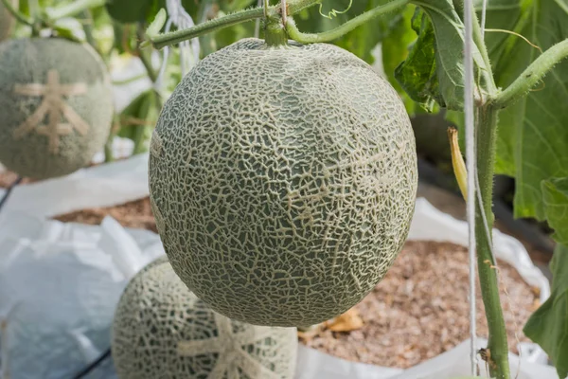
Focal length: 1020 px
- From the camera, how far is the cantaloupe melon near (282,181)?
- Looks like 54.1 cm.
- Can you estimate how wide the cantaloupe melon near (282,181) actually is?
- Close to 14.4 cm.
